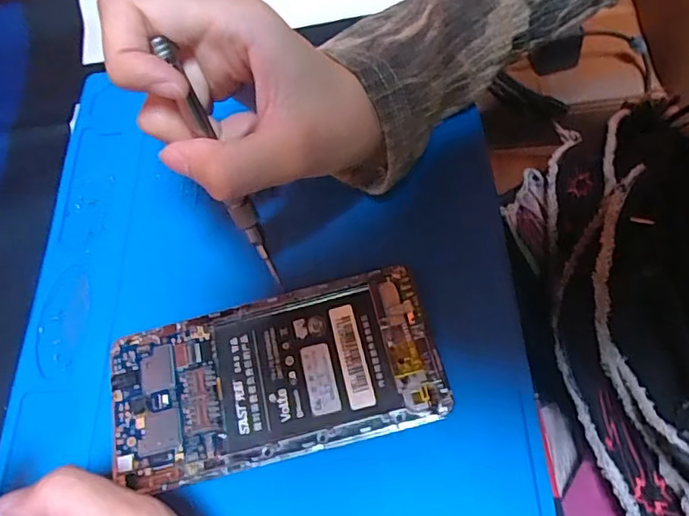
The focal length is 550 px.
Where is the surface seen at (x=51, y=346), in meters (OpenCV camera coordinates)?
(-0.138, 0.042, 0.261)

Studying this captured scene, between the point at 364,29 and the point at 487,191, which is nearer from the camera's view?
the point at 487,191

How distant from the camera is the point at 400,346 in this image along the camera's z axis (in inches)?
9.38

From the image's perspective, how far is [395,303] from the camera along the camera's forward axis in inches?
9.72

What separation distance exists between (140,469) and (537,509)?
16.0 cm

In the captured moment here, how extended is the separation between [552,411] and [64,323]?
0.320m

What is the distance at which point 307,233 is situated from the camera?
26.9 cm

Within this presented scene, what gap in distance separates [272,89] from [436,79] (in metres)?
0.086

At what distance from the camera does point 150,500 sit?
17.9cm

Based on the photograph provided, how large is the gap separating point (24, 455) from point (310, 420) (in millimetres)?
119

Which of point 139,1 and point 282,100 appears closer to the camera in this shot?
point 139,1

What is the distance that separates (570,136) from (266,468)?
1.363ft

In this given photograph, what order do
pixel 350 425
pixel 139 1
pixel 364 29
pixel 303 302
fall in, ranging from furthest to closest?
1. pixel 364 29
2. pixel 303 302
3. pixel 350 425
4. pixel 139 1

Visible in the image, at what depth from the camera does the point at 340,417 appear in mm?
228

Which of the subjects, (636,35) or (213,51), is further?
(636,35)

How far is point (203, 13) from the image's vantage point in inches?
7.12

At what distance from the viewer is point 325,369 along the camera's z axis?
23.8 centimetres

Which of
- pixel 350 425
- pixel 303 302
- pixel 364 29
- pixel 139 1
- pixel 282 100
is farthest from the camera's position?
pixel 364 29

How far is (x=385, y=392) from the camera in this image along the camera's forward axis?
0.757 ft

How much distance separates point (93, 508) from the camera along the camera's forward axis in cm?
17.2

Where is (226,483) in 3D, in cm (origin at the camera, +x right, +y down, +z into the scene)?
(-4.8, 9.1, 22.4)

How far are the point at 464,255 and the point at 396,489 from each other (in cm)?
10.6

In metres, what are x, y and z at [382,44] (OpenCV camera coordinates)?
(0.018, -0.099, 0.256)
